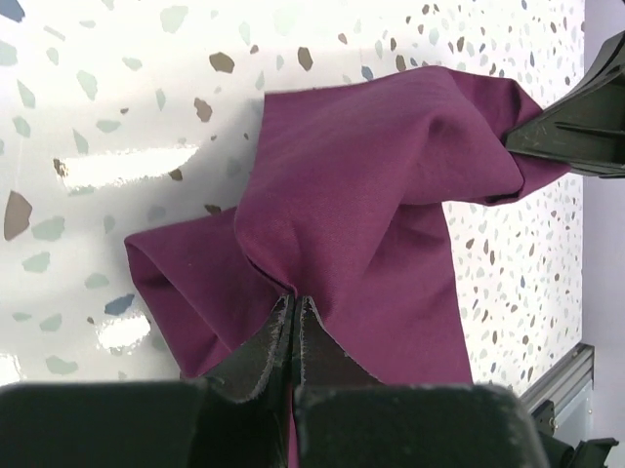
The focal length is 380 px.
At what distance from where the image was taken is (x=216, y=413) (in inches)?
1.44

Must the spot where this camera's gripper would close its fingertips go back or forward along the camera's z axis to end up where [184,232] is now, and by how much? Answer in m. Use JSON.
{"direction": "forward", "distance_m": 0.089}

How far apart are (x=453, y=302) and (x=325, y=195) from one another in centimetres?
27.7

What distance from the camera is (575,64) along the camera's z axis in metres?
0.630

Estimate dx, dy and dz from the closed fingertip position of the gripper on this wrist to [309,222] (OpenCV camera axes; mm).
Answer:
(4, -30, 3)

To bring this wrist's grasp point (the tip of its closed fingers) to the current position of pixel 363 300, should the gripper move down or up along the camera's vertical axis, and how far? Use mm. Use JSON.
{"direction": "down", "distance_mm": 29}

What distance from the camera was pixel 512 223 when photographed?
549 mm

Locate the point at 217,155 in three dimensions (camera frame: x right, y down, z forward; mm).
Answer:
(-75, -60, 280)

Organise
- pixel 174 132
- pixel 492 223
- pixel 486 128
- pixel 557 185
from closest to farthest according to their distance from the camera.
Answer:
1. pixel 486 128
2. pixel 174 132
3. pixel 492 223
4. pixel 557 185

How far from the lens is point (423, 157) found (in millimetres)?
192

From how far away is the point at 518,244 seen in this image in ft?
1.857

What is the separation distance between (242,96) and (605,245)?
0.736m

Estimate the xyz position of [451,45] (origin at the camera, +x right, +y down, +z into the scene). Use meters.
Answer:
(0.152, -0.220, 0.431)

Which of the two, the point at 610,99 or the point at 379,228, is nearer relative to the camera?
the point at 379,228

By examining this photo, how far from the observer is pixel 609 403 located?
77.4cm

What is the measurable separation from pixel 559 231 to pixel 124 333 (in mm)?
678

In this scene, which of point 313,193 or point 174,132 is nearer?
point 313,193

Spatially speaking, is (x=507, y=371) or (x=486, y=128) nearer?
(x=486, y=128)

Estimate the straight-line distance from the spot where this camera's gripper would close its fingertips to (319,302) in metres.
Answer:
0.009

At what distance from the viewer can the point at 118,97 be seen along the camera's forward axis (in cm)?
23.9

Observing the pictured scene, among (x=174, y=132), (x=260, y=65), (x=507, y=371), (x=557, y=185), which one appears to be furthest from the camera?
(x=557, y=185)

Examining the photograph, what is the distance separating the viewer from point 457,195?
0.716ft

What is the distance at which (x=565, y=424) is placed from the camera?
73.0 cm

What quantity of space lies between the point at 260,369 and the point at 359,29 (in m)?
0.352

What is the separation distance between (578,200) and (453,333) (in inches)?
19.27

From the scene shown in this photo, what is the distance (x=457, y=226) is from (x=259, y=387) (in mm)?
441

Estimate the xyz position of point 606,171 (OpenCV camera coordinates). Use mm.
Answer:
(197, -45, 257)
